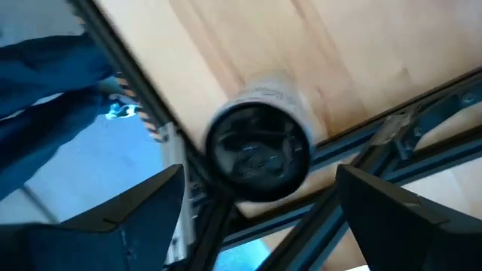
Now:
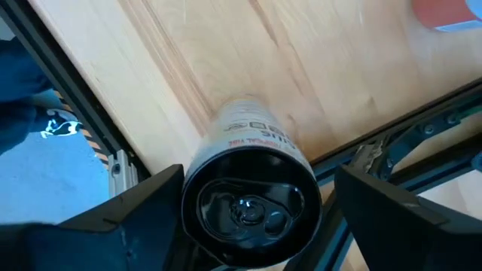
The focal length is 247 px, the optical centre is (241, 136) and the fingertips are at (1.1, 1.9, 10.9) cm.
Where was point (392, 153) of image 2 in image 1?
[421, 122]
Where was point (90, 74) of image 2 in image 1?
[144, 59]
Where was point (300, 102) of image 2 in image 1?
[329, 75]
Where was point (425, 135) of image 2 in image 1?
[464, 104]
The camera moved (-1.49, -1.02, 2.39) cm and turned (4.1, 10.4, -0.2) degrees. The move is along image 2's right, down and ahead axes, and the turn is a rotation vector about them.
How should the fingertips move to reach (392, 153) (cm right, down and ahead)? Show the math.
Same point in image 1: (421, 122)
Lens distortion: small
With the camera's turn undone = (421, 122) rotated by (-4.1, -10.4, 0.2) degrees = (360, 141)
Disparity in x = 360 − 392 = -32 px
Pixels from centre = 360 − 241 = 119 px
Depth = (focal length × move right − pixels from centre × move ahead) ÷ disparity = (247 × (-1.49) − 119 × 2.39) ÷ (-32) = (-368.03 − 284.41) ÷ (-32) = -652.44 ÷ (-32) = 20.4 cm
Right of the camera = (x − centre x) × depth ÷ focal length = (392 − 241) × 20.4 ÷ 247 = 12.5 cm
Down from the camera = (y − centre y) × depth ÷ focal length = (153 − 136) × 20.4 ÷ 247 = 1.4 cm
From the fingertips = (right, down, depth) − fingertips = (12.5, 1.4, 20.4) − (1.1, 1.9, 10.9) = (11.4, -0.5, 9.5) cm
Would closing now pinch that exact spot? no
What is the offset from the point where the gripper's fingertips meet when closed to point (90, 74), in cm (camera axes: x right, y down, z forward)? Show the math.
Same point in image 1: (144, 59)
Lens distortion: small
With the camera's turn undone = (144, 59) rotated by (-4.1, -10.4, 0.2) degrees = (91, 71)
Disparity in y = 71 − 74 = -3 px, too small to triangulate
Depth by eye ≈ 23.7 cm
Right of the camera = (x − centre x) × depth ÷ focal length = (90 − 241) × 23.7 ÷ 247 = -14.5 cm
Down from the camera = (y − centre y) × depth ÷ focal length = (74 − 136) × 23.7 ÷ 247 = -5.9 cm
From the fingertips = (right, down, depth) − fingertips = (-14.5, -5.9, 23.7) − (1.1, 1.9, 10.9) = (-15.6, -7.8, 12.8) cm
Would closing now pinch that exact spot? no
